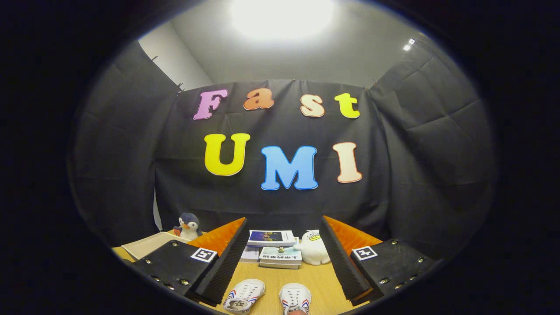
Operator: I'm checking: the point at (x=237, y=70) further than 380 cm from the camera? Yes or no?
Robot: no
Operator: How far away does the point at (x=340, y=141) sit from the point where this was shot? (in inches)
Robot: The camera is 36.1 in from the point at (x=340, y=141).
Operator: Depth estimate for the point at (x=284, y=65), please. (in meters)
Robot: It's about 1.699 m away.
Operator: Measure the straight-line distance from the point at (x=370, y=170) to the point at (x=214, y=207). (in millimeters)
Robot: About 1093 mm.
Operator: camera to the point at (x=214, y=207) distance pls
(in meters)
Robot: Looks like 0.848 m.
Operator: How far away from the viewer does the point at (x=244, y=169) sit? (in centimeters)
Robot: It's 90.8 cm away.
